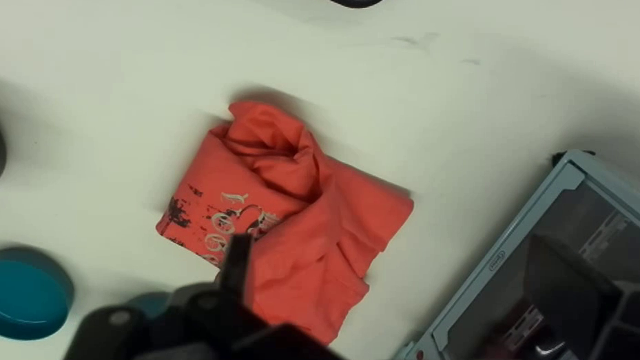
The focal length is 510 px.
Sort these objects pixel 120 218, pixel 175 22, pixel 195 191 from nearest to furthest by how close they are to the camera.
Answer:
pixel 175 22, pixel 195 191, pixel 120 218

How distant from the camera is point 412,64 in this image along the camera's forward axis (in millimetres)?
492

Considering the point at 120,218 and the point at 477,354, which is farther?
the point at 477,354

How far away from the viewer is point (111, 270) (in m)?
0.564

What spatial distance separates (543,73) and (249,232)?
12.95 inches

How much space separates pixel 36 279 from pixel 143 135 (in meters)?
0.224

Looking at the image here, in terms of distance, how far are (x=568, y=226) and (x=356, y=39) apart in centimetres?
27.0

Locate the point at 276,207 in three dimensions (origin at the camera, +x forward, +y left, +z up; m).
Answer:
(0.487, 0.042, -0.026)

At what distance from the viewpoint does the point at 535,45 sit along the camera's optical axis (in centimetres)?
49.6

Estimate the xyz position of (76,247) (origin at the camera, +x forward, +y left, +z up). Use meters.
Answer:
(0.545, 0.271, -0.076)

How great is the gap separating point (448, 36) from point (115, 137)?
33.5 centimetres

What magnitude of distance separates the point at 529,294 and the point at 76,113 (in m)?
0.446

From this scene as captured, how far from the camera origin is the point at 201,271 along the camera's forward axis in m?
0.578

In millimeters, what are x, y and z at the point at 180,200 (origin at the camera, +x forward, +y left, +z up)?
(496, 139, -20)

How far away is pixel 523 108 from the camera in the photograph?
527 mm

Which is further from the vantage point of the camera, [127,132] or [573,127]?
[573,127]

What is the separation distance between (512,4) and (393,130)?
0.507ft

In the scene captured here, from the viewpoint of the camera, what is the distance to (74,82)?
1.517 feet

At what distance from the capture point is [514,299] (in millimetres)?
587

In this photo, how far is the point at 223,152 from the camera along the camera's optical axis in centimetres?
47.0

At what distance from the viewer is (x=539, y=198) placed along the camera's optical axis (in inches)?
21.19

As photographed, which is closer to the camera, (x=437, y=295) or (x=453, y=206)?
(x=453, y=206)

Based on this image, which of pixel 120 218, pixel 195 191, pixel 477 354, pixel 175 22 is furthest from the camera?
pixel 477 354
